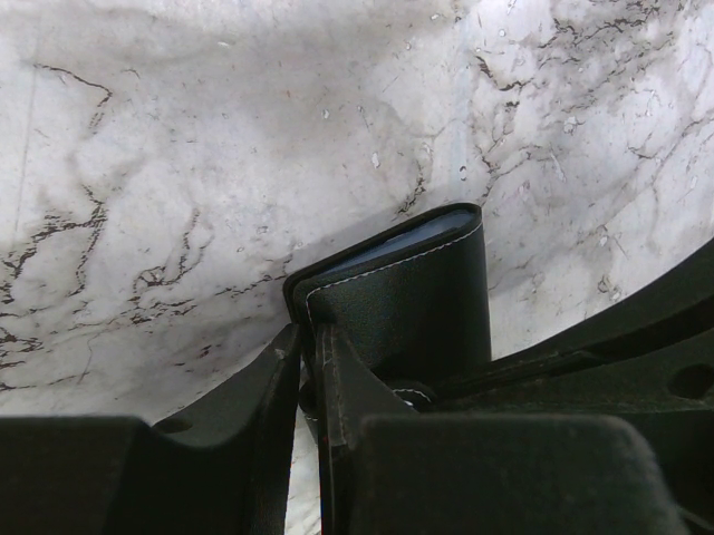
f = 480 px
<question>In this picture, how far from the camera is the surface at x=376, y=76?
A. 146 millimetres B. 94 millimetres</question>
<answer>A</answer>
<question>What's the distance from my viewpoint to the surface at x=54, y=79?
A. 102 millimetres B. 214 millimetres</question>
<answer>A</answer>
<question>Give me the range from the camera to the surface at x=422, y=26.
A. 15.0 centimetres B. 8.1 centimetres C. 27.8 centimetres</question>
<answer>A</answer>
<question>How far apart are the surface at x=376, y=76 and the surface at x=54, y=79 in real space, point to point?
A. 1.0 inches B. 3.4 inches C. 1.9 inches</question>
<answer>B</answer>
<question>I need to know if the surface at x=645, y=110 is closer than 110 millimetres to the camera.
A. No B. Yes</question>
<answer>A</answer>
